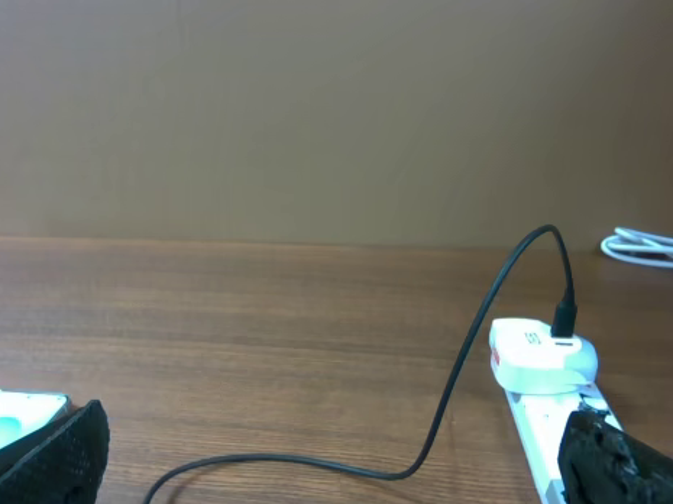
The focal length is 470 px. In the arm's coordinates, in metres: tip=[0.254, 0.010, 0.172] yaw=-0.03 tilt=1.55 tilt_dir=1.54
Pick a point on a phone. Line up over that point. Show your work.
Phone: at (10, 413)
Where the gripper would land: below the picture
Error right in the picture ≈ -0.240 m
Error up in the picture ≈ 0.189 m
Picture right, in the arm's axes = (cos(yaw), sin(yaw)) = (cos(-0.03), sin(-0.03)) = (1.000, -0.030)
Picture up, in the arm's axes = (-sin(yaw), cos(yaw)) = (0.030, 1.000)
Move = error right × picture right + error up × picture up = -0.240 × (1.000, -0.030) + 0.189 × (0.030, 1.000) = (-0.234, 0.196) m
Target = tip + move = (0.254, 0.010) + (-0.234, 0.196) = (0.020, 0.206) m
Distance to move = √((-0.234)² + 0.196²) = 0.305 m
Lined up before the move (within 0.02 m)? 0.305 ≥ 0.02, so no
